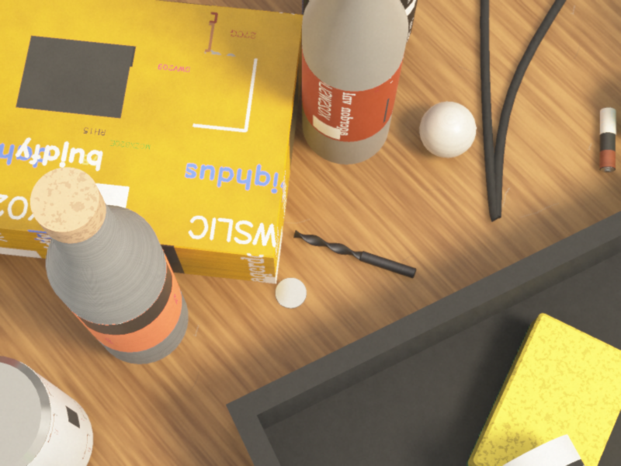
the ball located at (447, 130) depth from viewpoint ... 26.7 in
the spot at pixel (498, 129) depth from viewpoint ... 28.0 in
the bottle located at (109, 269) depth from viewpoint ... 20.0 in
